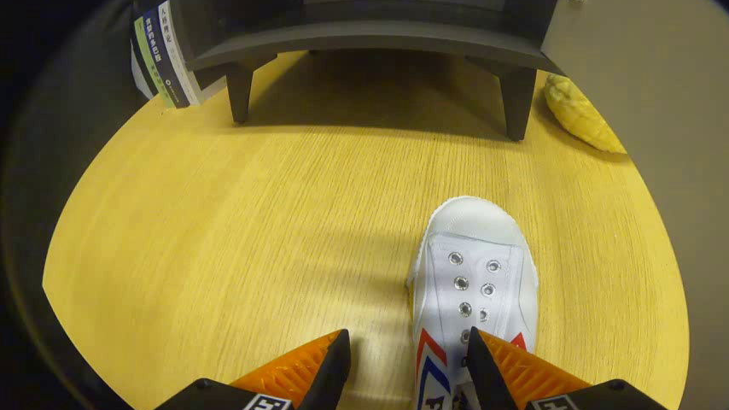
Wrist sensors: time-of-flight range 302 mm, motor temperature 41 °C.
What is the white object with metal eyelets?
It is a white shoe with no laces in its eyelets.
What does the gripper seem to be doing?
Picking up or placing a shoe.
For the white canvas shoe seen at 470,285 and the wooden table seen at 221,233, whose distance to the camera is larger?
the wooden table
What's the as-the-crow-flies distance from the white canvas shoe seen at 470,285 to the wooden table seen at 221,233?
20.6 centimetres
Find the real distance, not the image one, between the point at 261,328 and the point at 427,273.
12.6 centimetres
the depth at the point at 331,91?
35.0 centimetres
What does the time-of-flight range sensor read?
302 mm.
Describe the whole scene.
A gripper with orange and black fingers is reaching over a light wooden surface towards a white shoe with red and blue stripes. Behind it stands a dark piece of furniture on short legs, with some books to the left and a yellow object to the right.
